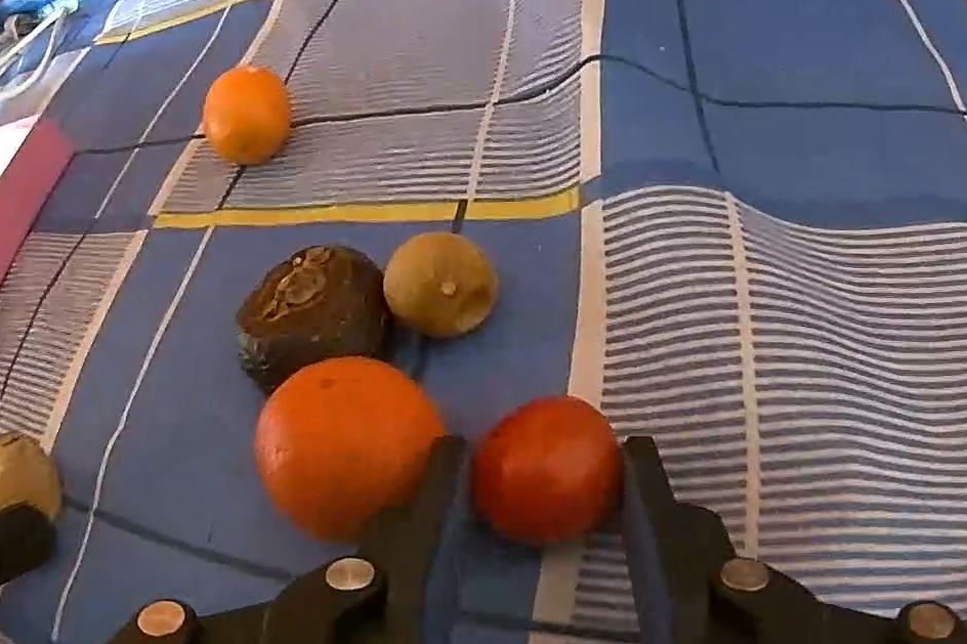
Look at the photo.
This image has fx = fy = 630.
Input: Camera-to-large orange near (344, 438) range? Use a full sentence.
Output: The large orange near (344, 438) lies at roughly 10.9 cm from the camera.
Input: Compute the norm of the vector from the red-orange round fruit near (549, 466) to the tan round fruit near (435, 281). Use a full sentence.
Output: From the red-orange round fruit near (549, 466) to the tan round fruit near (435, 281) it is 5.4 cm.
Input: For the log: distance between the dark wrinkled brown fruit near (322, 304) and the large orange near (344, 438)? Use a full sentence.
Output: In the real scene, the dark wrinkled brown fruit near (322, 304) and the large orange near (344, 438) are separated by 4.3 cm, point to point.
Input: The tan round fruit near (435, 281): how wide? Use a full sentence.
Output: To grasp the tan round fruit near (435, 281), the gripper must open about 2.6 cm.
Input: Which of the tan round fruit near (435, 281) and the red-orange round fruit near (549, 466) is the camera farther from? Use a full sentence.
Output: Comparing how far the tan round fruit near (435, 281) and the red-orange round fruit near (549, 466) are from the camera, the farther is the tan round fruit.
